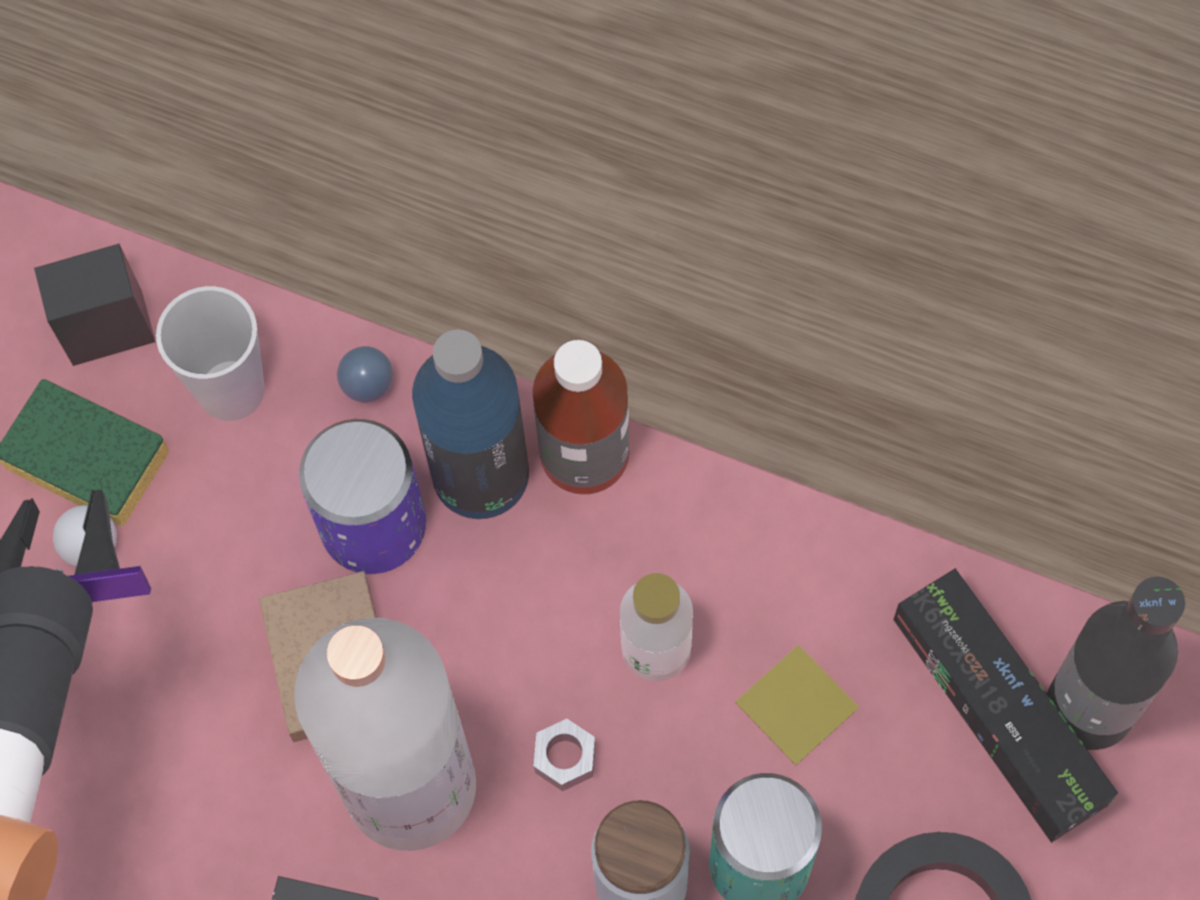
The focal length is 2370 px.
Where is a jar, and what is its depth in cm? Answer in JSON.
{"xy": [640, 854], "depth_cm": 142.8}
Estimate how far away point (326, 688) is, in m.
1.31
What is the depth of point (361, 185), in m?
2.69
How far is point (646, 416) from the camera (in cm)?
257.5
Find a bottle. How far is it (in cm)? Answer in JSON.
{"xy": [1119, 663], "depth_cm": 142.5}
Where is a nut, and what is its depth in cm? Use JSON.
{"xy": [557, 736], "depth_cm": 156.6}
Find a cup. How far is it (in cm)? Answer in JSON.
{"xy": [213, 346], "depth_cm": 166.1}
